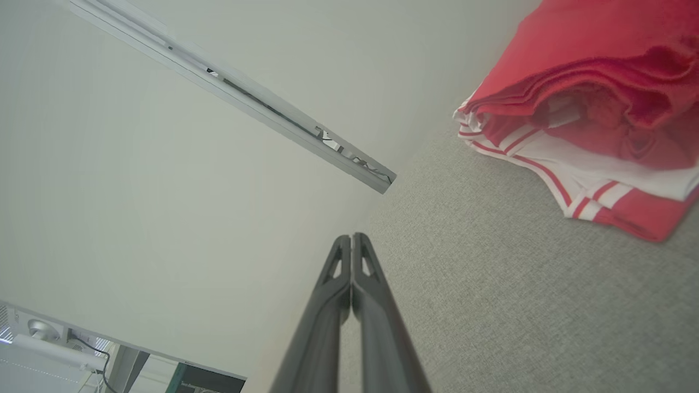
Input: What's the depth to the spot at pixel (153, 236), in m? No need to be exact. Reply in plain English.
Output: The estimated depth of the spot at pixel (153, 236) from the camera is 0.78 m.
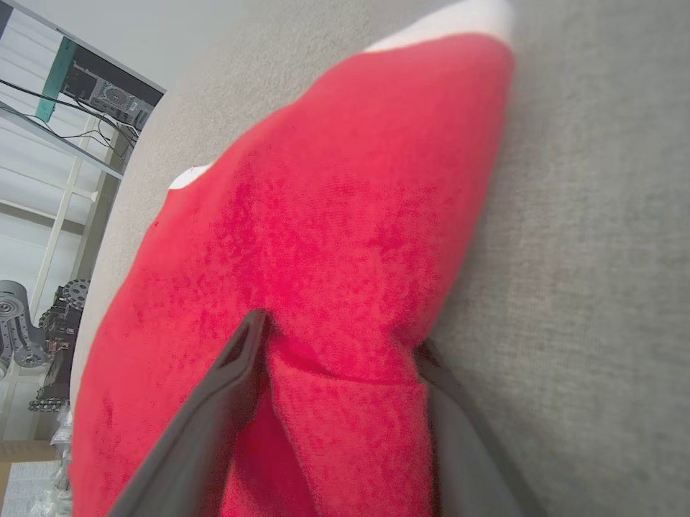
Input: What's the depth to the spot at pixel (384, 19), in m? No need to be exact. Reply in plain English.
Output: The estimated depth of the spot at pixel (384, 19) from the camera is 0.15 m.
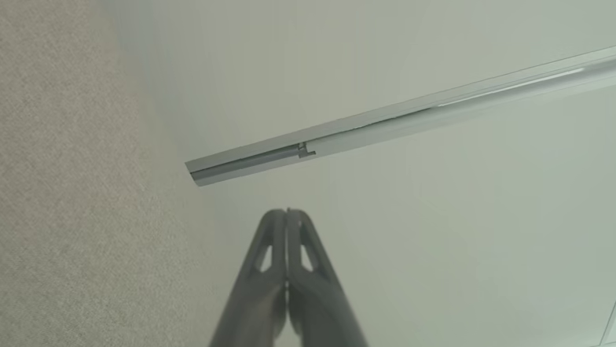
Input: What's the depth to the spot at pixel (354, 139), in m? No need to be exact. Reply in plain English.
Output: The estimated depth of the spot at pixel (354, 139) from the camera is 0.78 m.
